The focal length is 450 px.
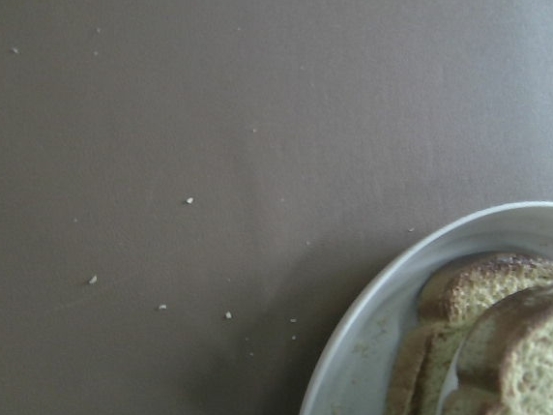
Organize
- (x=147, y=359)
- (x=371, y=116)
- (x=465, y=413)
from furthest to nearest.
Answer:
(x=371, y=116), (x=147, y=359), (x=465, y=413)

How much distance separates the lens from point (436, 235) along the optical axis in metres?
0.159

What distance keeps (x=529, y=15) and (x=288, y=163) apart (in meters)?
0.134

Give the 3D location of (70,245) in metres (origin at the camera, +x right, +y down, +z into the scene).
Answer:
(-0.068, 0.012, 0.150)

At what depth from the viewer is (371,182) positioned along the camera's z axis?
179mm

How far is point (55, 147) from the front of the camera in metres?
0.149

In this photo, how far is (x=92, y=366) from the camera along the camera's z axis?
0.151 metres

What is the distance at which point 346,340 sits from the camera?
0.163 meters

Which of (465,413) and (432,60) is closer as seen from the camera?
(465,413)

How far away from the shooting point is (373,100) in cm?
18.0

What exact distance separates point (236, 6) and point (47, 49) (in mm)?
66

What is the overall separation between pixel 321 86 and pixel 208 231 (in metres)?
0.071

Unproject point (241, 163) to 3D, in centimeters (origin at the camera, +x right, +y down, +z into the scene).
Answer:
(-1.3, -1.6, 16.5)

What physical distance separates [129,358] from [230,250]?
5.0cm

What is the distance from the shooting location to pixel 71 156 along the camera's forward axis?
15.0cm

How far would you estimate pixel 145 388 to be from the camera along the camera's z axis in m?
0.156

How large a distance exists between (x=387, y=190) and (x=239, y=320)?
7.8cm

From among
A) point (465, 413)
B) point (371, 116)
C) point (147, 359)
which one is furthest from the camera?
point (371, 116)

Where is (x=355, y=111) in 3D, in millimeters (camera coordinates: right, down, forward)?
(31, -38, 178)

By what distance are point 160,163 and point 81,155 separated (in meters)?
0.025

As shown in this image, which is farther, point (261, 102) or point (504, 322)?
point (261, 102)

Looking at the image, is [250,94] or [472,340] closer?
[472,340]

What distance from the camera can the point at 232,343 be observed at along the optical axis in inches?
6.44
